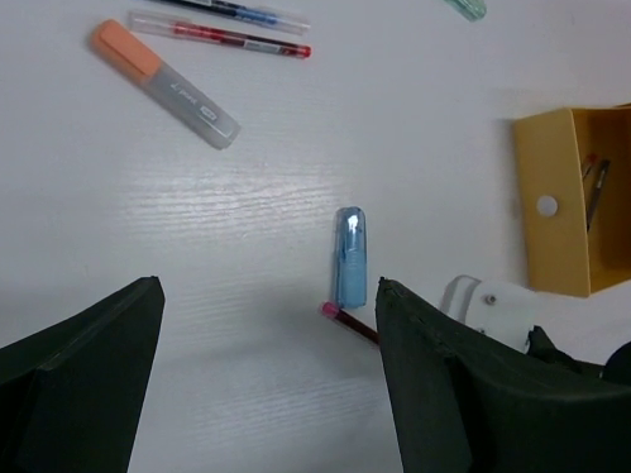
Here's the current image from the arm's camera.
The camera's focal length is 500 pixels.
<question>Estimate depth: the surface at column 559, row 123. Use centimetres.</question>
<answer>Roughly 48.2 centimetres.</answer>
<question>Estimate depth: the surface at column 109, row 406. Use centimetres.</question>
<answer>Roughly 10.6 centimetres.</answer>
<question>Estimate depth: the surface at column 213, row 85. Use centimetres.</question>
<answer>Roughly 36.8 centimetres.</answer>
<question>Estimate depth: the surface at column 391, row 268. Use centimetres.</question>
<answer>Roughly 45.1 centimetres.</answer>
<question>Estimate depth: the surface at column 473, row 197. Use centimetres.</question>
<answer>Roughly 50.1 centimetres.</answer>
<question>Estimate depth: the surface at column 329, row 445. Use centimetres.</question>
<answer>Roughly 42.1 centimetres.</answer>
